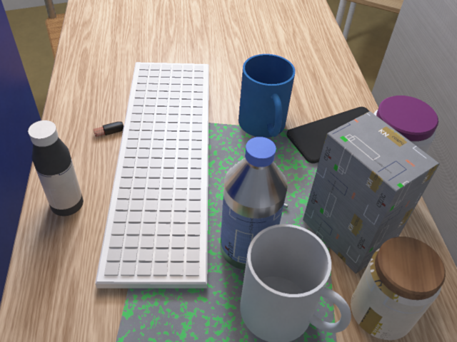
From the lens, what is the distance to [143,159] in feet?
2.223

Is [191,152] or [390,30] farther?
[390,30]

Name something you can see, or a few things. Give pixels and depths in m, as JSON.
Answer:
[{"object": "plug", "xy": [109, 129], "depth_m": 0.725}, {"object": "bottle", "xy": [55, 169], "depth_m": 0.562}]

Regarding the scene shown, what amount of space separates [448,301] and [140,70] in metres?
0.586

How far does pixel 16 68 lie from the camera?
1219mm

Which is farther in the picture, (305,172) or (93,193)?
(305,172)

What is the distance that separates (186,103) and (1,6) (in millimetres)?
670

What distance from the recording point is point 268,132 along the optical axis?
28.24 inches

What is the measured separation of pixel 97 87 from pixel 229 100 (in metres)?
0.227

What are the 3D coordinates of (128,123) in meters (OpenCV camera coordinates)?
(-0.155, -0.073, 0.730)

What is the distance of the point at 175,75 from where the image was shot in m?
0.812

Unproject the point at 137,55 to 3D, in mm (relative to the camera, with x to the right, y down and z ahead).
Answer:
(-169, -215, 878)

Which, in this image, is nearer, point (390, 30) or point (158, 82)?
point (158, 82)

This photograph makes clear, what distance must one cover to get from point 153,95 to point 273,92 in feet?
0.691

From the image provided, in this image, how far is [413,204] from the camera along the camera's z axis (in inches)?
21.22

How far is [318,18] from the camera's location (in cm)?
99.7

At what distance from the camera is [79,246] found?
1.963 ft

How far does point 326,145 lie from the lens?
528 millimetres
